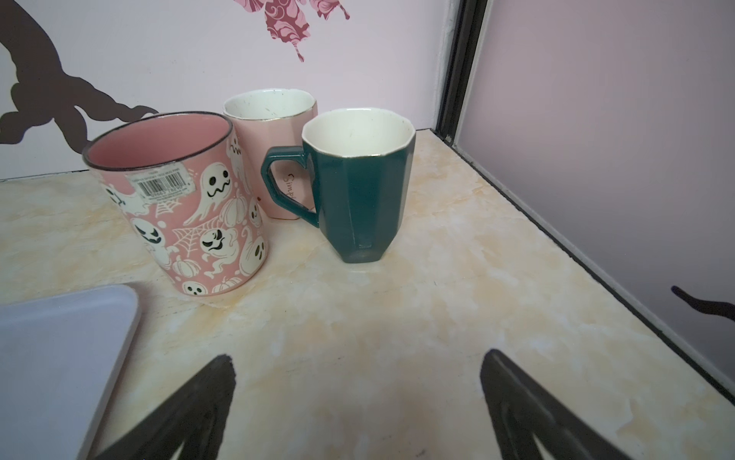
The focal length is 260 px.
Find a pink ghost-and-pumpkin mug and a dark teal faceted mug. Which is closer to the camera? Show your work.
Pink ghost-and-pumpkin mug: at (164, 163), depth ≈ 15.2 cm
Dark teal faceted mug: at (358, 168), depth ≈ 17.8 cm
Compare the depths: 15.2 < 17.8
Closer: pink ghost-and-pumpkin mug
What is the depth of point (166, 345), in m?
0.19
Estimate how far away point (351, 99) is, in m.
0.46
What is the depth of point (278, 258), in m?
0.25
